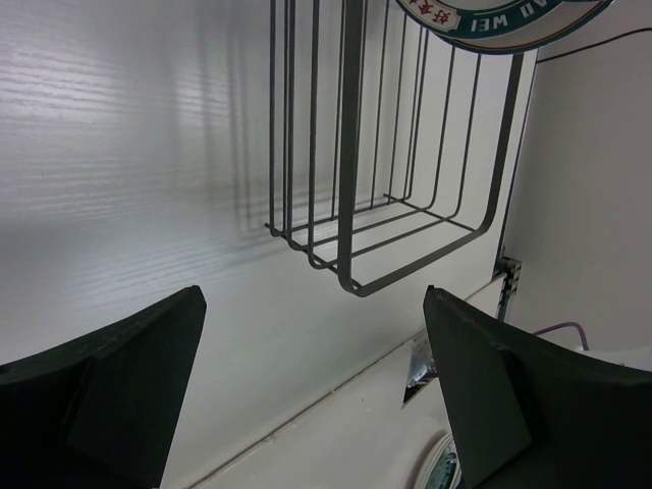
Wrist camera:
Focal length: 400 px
<question>Which is closer: the surface at (394, 465), the surface at (347, 120)?</question>
<answer>Looking at the surface at (394, 465) and the surface at (347, 120), what sits nearer the lens is the surface at (347, 120).</answer>
<question>Is the surface at (410, 362) nearer than 400 millimeters to the camera or not? Write 1 for yes and 0 for no.</question>
<answer>0</answer>
<question>Camera distance of the surface at (203, 429) (mm)?</question>
<answer>Measured from the camera, the surface at (203, 429) is 340 millimeters away.</answer>
<question>How far is the surface at (323, 356) from me, looking through this camera (mm)?</question>
<answer>The surface at (323, 356) lies at roughly 448 millimeters from the camera.</answer>
